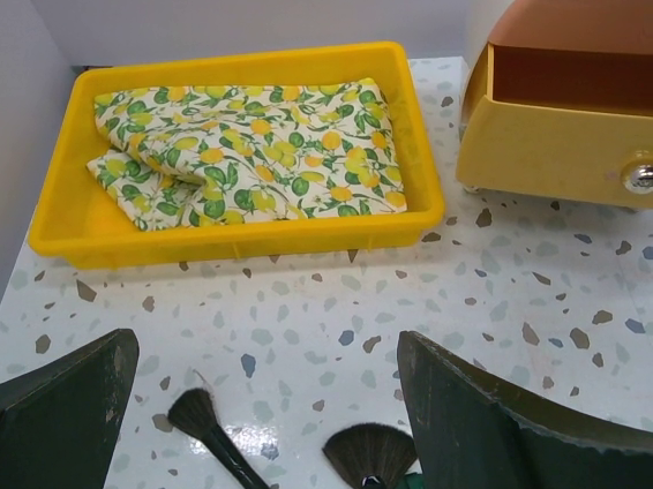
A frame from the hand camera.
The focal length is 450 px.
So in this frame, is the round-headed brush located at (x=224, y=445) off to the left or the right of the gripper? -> left
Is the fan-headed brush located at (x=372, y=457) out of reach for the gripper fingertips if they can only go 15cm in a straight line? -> yes
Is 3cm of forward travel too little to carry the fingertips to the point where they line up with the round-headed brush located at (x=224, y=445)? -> yes
